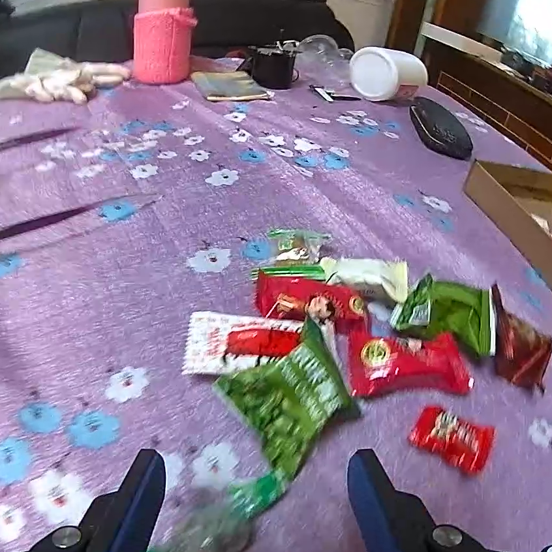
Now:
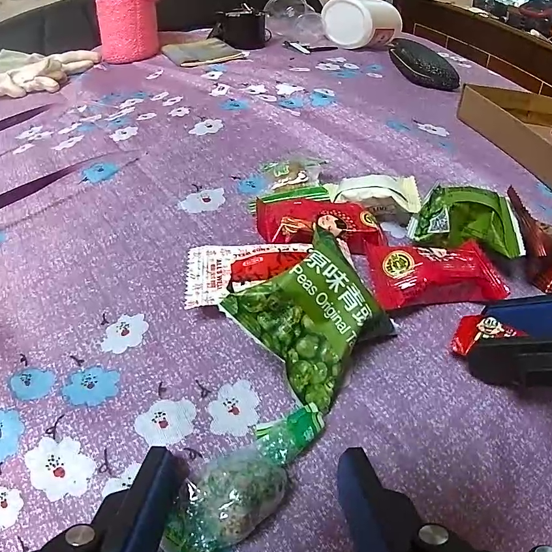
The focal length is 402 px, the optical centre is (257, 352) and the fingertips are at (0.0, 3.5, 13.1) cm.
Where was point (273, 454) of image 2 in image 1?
[242, 509]
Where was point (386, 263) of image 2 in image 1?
[365, 352]
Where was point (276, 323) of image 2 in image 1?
[259, 403]
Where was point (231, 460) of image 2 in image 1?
[206, 511]
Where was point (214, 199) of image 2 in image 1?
[220, 260]
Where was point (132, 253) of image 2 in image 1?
[140, 305]
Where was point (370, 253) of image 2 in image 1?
[352, 340]
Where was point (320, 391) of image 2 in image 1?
[288, 461]
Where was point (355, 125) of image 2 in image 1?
[363, 194]
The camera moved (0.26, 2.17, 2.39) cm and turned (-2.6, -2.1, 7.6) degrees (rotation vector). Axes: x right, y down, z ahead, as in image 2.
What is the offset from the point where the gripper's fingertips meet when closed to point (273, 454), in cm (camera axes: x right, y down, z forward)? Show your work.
In image 1: (242, 509)
Lens distortion: too large to triangulate
Estimated depth ~ 12.3 cm
Right of the camera = (x - centre x) * depth / focal length = (273 - 257) * 12.3 / 402 = 0.5 cm
Down from the camera = (y - centre y) * depth / focal length = (454 - 352) * 12.3 / 402 = 3.1 cm
Offset = (right, down, depth) - fingertips = (0.5, 3.1, 12.3) - (0.0, 3.5, 13.1) = (0.5, -0.4, -0.8) cm
If I closed now, would that point be between the fingertips? yes
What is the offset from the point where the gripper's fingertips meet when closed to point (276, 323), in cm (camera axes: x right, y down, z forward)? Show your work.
In image 1: (259, 403)
Lens distortion: small
Without the rotation = (259, 403) rotated by (2.6, 2.1, -7.6) degrees = (279, 383)
Disparity in y = 383 - 323 = 60 px
Pixels from centre = 383 - 352 = 31 px
Depth = (focal length * move down - pixels from centre * move ahead) / disparity = (402 * 2.17 - 31 * 2.39) / 60 = (872.34 - 74.09) / 60 = 798.25 / 60 = 13.3 cm
Right of the camera = (x - centre x) * depth / focal length = (276 - 257) * 13.3 / 402 = 0.6 cm
Down from the camera = (y - centre y) * depth / focal length = (323 - 352) * 13.3 / 402 = -1.0 cm
Offset = (right, down, depth) - fingertips = (0.6, -1.0, 13.3) - (0.0, 3.5, 13.1) = (0.6, -4.5, 0.2) cm
If I closed now, would that point be between the fingertips? no
